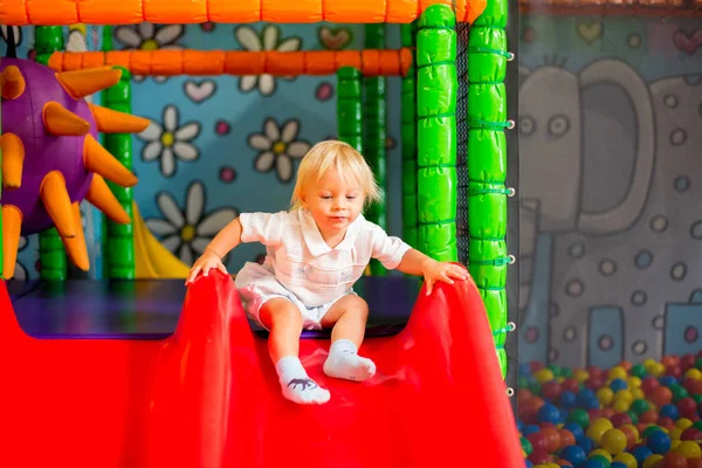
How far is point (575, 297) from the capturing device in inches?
78.7

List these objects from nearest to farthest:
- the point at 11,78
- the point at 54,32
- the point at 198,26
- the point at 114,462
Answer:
1. the point at 114,462
2. the point at 11,78
3. the point at 54,32
4. the point at 198,26

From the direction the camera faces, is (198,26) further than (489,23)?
Yes

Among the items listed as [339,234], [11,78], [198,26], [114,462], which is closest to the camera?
[114,462]

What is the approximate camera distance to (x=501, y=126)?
1.98m

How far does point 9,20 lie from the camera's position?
2.02 meters

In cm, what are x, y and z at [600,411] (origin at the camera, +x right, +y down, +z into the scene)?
(67, 48, 213)

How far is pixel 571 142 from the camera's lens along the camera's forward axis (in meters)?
1.95

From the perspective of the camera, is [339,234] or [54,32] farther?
[54,32]

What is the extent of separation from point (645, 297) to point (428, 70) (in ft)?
2.62

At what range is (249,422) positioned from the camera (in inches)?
63.7

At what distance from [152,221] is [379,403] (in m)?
2.52

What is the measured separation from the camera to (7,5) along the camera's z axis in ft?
6.55

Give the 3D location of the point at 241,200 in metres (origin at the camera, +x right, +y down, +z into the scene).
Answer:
(-0.55, -0.17, 3.99)

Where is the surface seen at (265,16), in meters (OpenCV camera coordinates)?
(-0.22, -0.55, 1.99)

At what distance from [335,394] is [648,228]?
0.91 metres

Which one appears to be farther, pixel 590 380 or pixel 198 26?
pixel 198 26

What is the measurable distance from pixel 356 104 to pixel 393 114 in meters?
0.94

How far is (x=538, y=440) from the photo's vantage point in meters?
2.10

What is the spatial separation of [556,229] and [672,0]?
62 centimetres

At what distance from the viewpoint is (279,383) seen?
5.64ft

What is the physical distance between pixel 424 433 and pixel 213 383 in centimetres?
43

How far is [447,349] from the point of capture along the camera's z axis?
5.49ft
